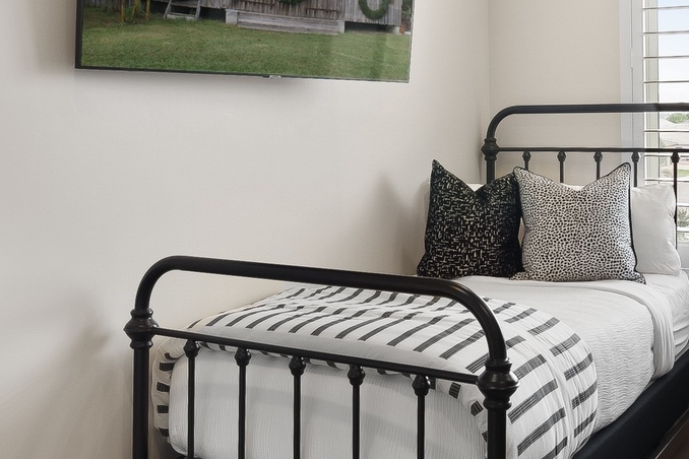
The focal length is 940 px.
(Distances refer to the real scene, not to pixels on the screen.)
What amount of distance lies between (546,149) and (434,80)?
1.88 ft

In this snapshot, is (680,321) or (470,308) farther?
(680,321)

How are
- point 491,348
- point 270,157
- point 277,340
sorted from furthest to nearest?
point 270,157
point 277,340
point 491,348

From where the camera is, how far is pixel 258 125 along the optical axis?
8.82 ft

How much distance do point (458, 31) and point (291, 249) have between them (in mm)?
1286

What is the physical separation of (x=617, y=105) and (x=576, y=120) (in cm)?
22

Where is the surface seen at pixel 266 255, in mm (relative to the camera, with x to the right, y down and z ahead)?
(-213, 68, 2749)

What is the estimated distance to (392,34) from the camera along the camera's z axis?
9.77ft

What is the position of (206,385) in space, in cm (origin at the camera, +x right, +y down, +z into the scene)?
(-31, 35, 227)

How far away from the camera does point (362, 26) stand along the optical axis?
2852 mm

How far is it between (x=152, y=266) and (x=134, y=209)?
0.18 meters

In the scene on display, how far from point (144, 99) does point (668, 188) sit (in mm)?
1920

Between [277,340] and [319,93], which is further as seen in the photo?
[319,93]

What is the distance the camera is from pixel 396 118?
3.26 m

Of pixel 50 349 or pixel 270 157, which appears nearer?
pixel 50 349

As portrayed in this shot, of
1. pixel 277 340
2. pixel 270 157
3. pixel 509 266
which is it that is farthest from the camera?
pixel 509 266

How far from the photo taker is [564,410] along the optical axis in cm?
206

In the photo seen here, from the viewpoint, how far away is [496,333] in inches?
68.2

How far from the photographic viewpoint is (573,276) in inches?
119

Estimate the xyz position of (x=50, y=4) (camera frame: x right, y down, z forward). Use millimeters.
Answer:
(-643, -501, 2142)

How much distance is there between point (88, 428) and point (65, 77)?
0.80 metres

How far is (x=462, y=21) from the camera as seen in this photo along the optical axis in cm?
364

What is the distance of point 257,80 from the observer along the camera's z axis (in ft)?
8.76
